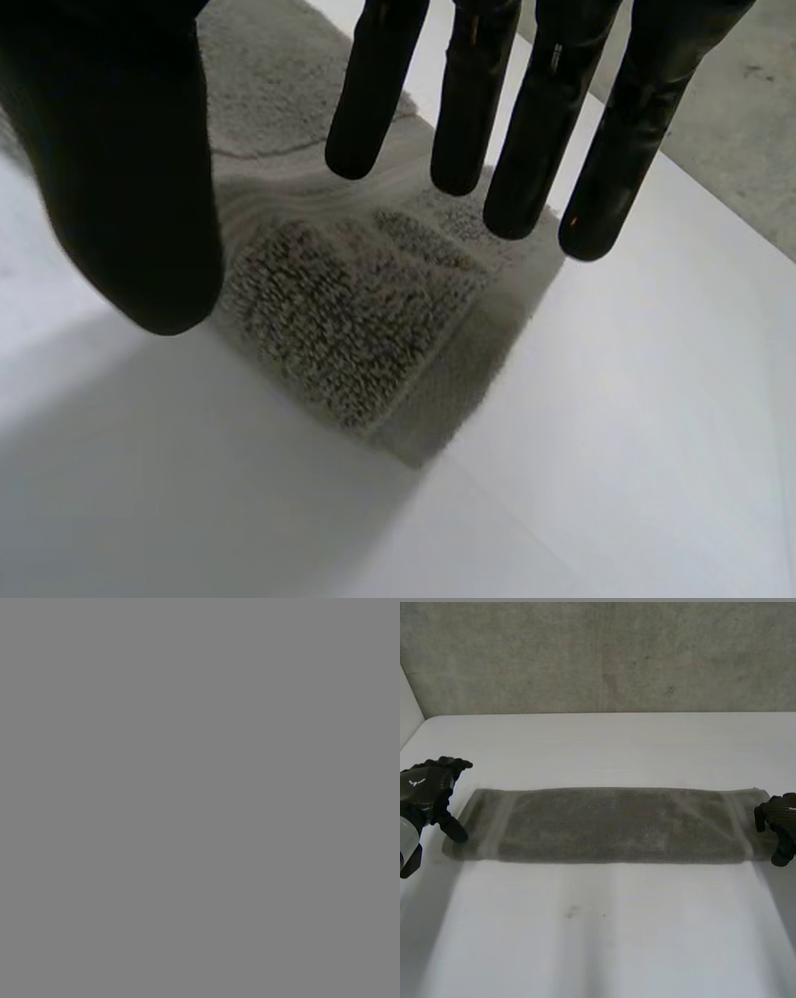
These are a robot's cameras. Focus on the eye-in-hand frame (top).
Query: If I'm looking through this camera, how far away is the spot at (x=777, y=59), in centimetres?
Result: 52.4 cm
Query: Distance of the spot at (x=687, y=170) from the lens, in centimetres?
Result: 60.0 cm
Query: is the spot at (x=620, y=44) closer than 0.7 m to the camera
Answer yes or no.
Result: yes
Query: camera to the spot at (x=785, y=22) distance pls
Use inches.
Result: 20.1 in
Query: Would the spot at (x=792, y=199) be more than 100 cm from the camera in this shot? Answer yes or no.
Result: no
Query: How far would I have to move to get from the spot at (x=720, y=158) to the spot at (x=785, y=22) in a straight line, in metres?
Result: 0.129 m
